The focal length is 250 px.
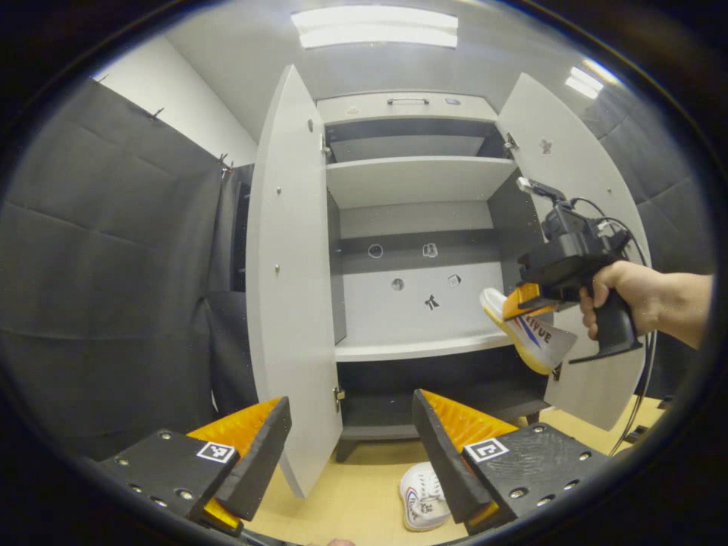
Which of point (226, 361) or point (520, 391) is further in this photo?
point (226, 361)

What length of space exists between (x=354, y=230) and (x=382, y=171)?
26.3 cm

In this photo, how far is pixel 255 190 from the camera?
0.214 meters

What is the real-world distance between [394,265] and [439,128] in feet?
1.723

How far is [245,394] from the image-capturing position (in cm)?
74.2

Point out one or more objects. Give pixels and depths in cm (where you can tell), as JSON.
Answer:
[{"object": "shoe cabinet", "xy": [416, 178], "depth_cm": 60.7}, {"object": "white shoe", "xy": [530, 334]}, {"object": "floor", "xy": [352, 493]}]

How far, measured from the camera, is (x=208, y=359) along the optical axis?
780 millimetres

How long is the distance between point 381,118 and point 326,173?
10.80 inches

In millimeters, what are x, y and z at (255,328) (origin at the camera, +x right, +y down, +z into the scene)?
(-92, 54, 186)

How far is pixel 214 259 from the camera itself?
939 mm

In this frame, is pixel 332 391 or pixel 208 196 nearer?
pixel 332 391

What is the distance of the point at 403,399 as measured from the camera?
22.28 inches

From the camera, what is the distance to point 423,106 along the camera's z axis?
1.843 ft

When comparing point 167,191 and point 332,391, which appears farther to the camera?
point 167,191

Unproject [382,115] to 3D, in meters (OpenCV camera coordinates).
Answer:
(0.066, -0.529, 0.576)

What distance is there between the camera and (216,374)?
2.506 ft

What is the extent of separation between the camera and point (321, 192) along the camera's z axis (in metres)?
0.486

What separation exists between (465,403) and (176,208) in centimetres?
139.2
